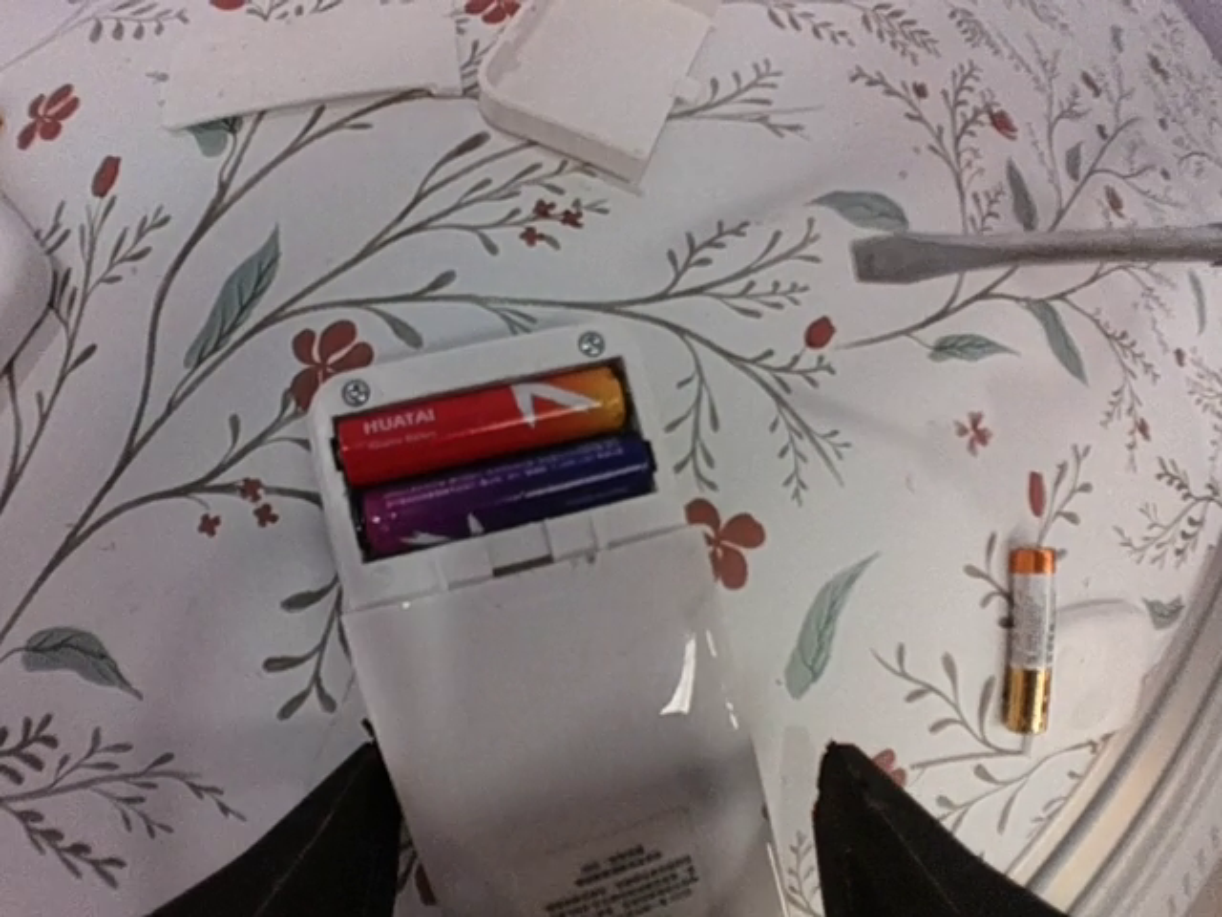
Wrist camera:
Query: Not the pixel distance, the real one: how far is the dark purple battery at (531, 488) from the red battery at (413, 438) in centimeters?
Result: 1.8 cm
Query: How long do you think the red battery at (413, 438) is in centimeters?
Result: 4.3 cm
Query: What's your best estimate of how long the dark purple battery at (531, 488) is in centimeters?
Result: 4.3 cm
Query: Give me the depth of the dark purple battery at (531, 488). Measure in centimeters.
Result: 9.3 cm
Query: How far does the red battery at (413, 438) lie from the point of view of this shot in centimeters?
Result: 9.0 cm
